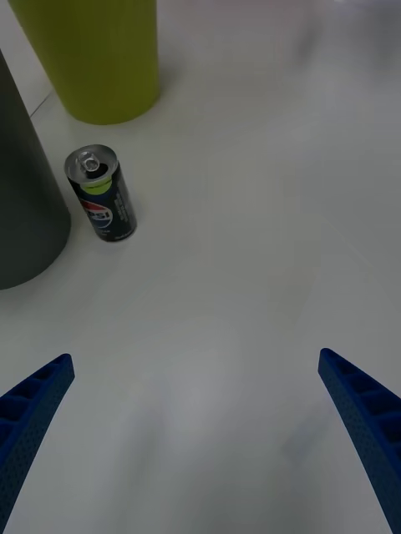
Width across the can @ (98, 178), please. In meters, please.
About 0.05 m, judging by the image.

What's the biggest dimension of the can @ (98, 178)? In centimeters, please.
It's 11 cm long.

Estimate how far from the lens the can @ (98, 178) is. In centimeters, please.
Close to 31 cm.

